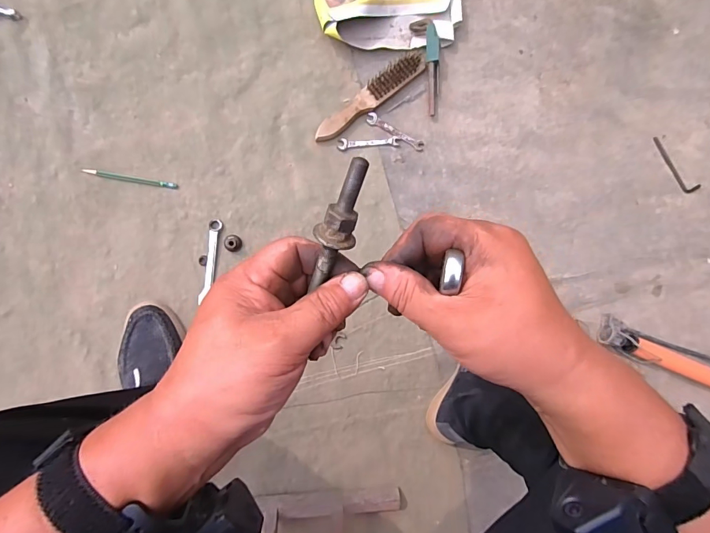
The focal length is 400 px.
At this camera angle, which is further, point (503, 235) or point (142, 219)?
point (142, 219)

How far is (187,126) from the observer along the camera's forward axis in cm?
70.9

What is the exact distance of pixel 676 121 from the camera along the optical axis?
0.822 meters

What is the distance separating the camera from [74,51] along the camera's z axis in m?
0.689

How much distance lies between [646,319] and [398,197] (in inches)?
22.11

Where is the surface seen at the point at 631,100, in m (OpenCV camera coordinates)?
(0.577, -0.346, 0.826)

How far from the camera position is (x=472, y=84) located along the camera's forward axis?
2.566 feet

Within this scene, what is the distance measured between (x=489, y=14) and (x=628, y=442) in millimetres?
858

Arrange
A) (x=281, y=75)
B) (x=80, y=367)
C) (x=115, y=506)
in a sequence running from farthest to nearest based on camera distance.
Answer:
(x=281, y=75) → (x=80, y=367) → (x=115, y=506)

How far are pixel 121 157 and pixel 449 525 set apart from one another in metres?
0.869

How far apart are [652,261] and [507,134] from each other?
39.8 centimetres

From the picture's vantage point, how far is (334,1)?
2.310 ft

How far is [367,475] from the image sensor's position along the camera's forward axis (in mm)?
707

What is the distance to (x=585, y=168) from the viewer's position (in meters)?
0.804

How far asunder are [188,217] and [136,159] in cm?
13.2

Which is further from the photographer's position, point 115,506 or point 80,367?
point 80,367

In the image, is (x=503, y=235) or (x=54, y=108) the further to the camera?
(x=54, y=108)

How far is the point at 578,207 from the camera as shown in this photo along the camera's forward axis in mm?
770

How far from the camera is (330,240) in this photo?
215 millimetres

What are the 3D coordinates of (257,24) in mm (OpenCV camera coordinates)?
(-178, -444, 733)

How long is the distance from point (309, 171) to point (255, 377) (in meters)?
0.587

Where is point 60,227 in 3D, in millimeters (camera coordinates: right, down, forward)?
(-495, -66, 676)

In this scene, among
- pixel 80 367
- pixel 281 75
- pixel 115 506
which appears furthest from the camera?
pixel 281 75
